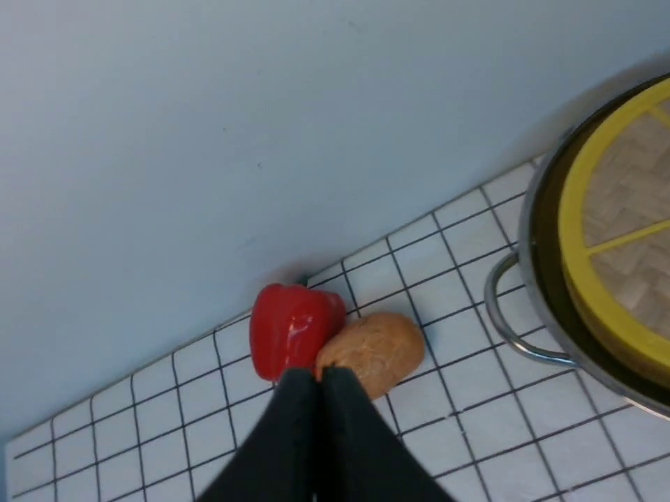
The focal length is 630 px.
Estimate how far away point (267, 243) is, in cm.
49.9
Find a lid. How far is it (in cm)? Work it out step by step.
Pixel: (653, 204)
Endpoints: (653, 86), (653, 364)
Apparent size = 364 - 86 = 278 px
True size ≈ 18.9 cm
Distance from the camera = focal length · true size / apparent size = 630 · 18.9 / 278 = 42.8 cm
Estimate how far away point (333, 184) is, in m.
0.47
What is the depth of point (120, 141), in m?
0.37
